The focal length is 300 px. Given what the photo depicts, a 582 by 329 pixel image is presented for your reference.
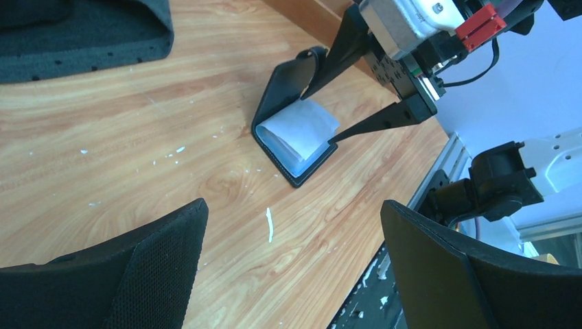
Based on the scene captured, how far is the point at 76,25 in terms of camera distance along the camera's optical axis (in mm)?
242

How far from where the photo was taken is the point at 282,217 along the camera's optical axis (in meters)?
0.298

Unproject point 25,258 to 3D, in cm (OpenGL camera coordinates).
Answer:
(-15.8, -5.3, -17.1)

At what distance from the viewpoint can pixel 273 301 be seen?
25.5 centimetres

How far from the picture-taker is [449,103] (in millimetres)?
716

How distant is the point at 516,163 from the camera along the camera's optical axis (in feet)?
1.282

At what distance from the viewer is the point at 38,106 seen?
20.5 cm

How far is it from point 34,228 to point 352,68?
47.6 centimetres

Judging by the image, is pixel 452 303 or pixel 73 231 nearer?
pixel 452 303

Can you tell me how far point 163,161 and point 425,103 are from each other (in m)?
0.213

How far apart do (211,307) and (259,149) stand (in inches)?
6.20

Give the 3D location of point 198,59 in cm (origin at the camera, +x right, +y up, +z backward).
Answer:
(-10.4, 11.4, -31.2)

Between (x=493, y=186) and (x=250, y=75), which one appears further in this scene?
(x=493, y=186)

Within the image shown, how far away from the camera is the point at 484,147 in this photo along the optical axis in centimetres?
71.0

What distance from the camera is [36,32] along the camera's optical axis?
0.723 ft

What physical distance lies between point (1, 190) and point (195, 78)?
179 mm

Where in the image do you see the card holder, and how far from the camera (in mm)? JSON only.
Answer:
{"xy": [288, 82], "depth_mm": 294}

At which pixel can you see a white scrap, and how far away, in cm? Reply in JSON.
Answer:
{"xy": [270, 225], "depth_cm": 28.6}
